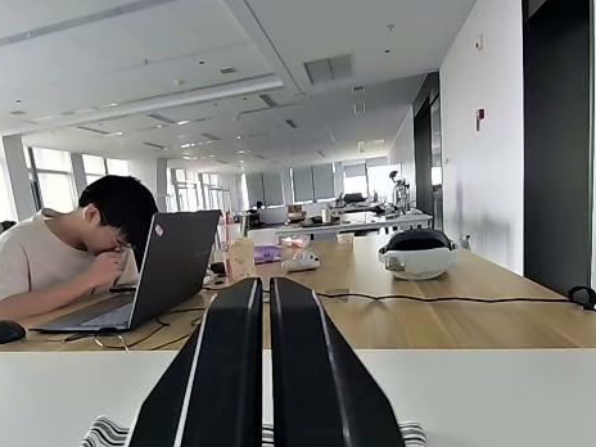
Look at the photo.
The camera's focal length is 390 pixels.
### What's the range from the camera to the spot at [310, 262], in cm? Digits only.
119.4

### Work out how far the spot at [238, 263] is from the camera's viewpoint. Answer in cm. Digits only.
107.9

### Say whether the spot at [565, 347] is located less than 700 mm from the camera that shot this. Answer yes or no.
Yes

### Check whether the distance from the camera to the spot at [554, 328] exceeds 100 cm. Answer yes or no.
No

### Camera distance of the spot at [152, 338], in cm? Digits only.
66.9

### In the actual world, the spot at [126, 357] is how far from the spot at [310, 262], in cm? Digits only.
69.5

